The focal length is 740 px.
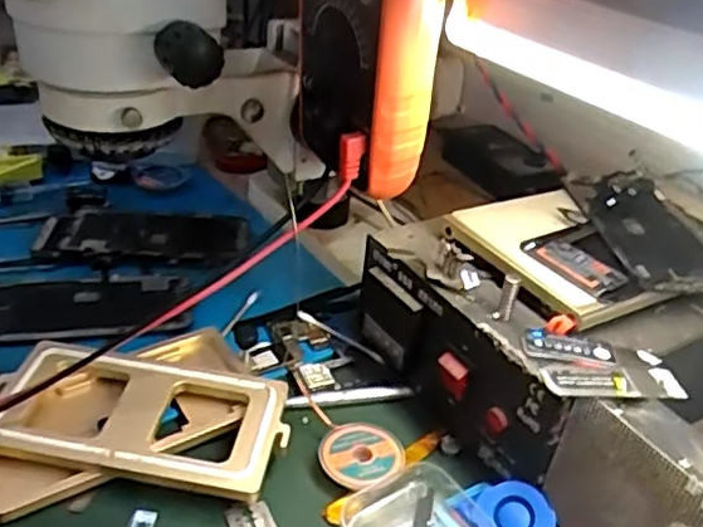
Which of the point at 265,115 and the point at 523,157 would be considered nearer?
the point at 265,115

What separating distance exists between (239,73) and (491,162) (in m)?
0.292

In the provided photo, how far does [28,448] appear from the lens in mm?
380

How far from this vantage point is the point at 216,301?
51.0 cm

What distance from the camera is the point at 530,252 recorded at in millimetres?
414

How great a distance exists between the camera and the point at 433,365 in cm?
42.8

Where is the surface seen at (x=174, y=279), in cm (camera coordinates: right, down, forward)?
(-12.8, 1.2, 53.0)

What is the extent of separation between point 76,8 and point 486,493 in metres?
0.330

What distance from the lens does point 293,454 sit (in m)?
0.413

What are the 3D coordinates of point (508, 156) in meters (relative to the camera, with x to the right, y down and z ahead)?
(0.142, -0.097, 0.673)

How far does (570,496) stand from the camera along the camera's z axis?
0.372 meters

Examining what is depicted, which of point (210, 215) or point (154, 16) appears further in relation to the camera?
point (210, 215)

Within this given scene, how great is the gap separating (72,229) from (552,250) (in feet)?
1.202

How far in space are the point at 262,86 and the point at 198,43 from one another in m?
0.092

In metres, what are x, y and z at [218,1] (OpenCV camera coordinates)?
(-0.074, -0.145, 0.405)

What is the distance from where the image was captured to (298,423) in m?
0.438

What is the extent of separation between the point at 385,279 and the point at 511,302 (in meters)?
0.087

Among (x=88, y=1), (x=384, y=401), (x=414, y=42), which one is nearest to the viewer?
(x=414, y=42)

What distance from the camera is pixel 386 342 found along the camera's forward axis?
454 mm

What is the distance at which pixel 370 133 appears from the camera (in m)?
0.371

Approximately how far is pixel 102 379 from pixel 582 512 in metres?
0.273

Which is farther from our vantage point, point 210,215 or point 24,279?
point 210,215

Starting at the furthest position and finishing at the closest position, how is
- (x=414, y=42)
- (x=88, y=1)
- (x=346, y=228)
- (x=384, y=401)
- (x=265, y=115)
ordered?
1. (x=346, y=228)
2. (x=265, y=115)
3. (x=384, y=401)
4. (x=88, y=1)
5. (x=414, y=42)
